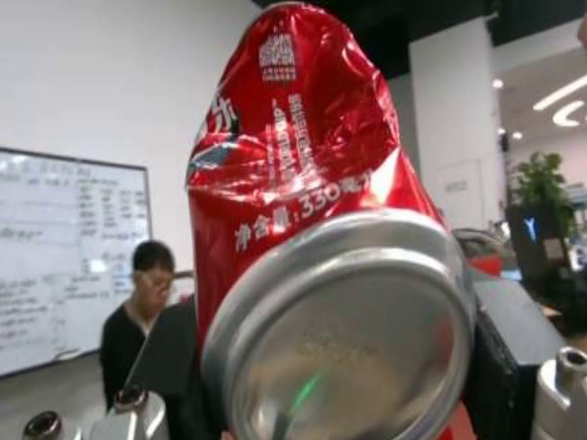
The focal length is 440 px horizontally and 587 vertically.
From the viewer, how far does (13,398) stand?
95.26 inches

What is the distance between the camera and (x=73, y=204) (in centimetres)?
267.4

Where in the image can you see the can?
(322, 253)

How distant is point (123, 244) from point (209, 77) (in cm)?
151.9

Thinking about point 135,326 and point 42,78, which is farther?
point 42,78

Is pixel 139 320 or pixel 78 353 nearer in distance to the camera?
pixel 139 320

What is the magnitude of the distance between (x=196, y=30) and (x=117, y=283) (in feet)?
6.196

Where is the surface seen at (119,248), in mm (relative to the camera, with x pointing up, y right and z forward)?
(-148, -1169, 2929)

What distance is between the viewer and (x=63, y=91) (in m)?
2.782

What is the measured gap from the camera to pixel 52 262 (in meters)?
2.519

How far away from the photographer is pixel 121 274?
9.551 ft

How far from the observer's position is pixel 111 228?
2881 mm

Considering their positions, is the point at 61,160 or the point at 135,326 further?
the point at 61,160

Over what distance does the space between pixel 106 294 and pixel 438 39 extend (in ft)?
14.332

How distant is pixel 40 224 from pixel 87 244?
299mm

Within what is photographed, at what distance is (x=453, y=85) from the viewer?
5.201 meters

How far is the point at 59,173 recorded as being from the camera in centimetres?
261.8

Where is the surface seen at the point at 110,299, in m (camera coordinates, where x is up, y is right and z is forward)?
(-0.389, -1.193, 2.827)
